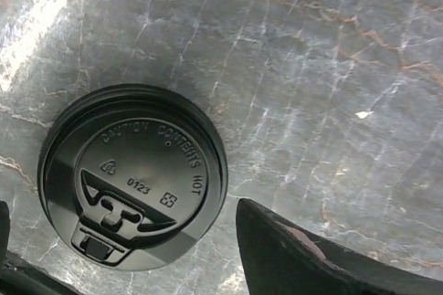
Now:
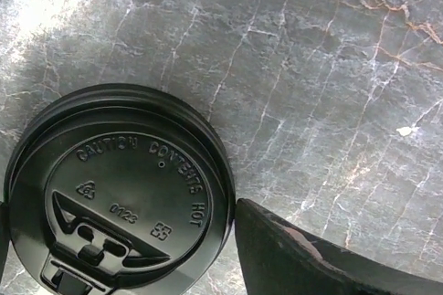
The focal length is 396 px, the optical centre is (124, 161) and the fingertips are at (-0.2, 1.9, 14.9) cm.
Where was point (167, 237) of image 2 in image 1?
[173, 205]
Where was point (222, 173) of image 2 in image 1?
[217, 150]
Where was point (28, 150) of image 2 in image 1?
[60, 137]
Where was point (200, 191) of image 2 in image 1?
[199, 164]
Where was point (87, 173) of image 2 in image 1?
[109, 153]
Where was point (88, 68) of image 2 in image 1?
[113, 70]
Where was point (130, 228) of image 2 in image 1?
[143, 198]
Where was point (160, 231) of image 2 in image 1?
[168, 199]
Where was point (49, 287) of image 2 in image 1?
[79, 251]
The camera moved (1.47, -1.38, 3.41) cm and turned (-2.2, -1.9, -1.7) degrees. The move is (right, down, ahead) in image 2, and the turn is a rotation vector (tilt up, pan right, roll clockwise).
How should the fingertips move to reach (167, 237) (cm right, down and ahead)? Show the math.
Same point in image 1: (173, 205)
Lens distortion: small
With the camera's turn undone = (173, 205) rotated by (2.2, 1.9, 1.7) degrees = (185, 191)
Disparity in y = 191 - 237 = -46 px
Pixels from centre = 191 - 161 = 30 px
Depth = (focal length · move down - pixels from centre · move ahead) / disparity = (396 · (-1.38) - 30 · 3.41) / (-46) = (-546.48 - 102.3) / (-46) = -648.78 / (-46) = 14.1 cm
Right of the camera = (x - centre x) · depth / focal length = (167 - 124) · 14.1 / 396 = 1.5 cm
Down from the camera = (y - centre y) · depth / focal length = (237 - 161) · 14.1 / 396 = 2.7 cm
Offset = (right, down, depth) - fingertips = (1.5, 2.7, 14.1) - (-0.2, 1.9, 14.9) = (1.7, 0.8, -0.8) cm
Between the fingers? yes
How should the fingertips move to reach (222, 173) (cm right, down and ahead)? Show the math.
Same point in image 1: (217, 150)
Lens distortion: small
With the camera's turn undone = (217, 150) rotated by (2.2, 1.9, 1.7) degrees = (232, 138)
Disparity in y = 138 - 173 = -35 px
Pixels from centre = 138 - 161 = -23 px
Depth = (focal length · move down - pixels from centre · move ahead) / disparity = (396 · (-1.38) - (-23) · 3.41) / (-35) = (-546.48 - (-78.43)) / (-35) = -468.05 / (-35) = 13.4 cm
Right of the camera = (x - centre x) · depth / focal length = (222 - 124) · 13.4 / 396 = 3.3 cm
Down from the camera = (y - centre y) · depth / focal length = (173 - 161) · 13.4 / 396 = 0.4 cm
Offset = (right, down, depth) - fingertips = (3.3, 0.4, 13.4) - (-0.2, 1.9, 14.9) = (3.5, -1.5, -1.5) cm
Between the fingers? no
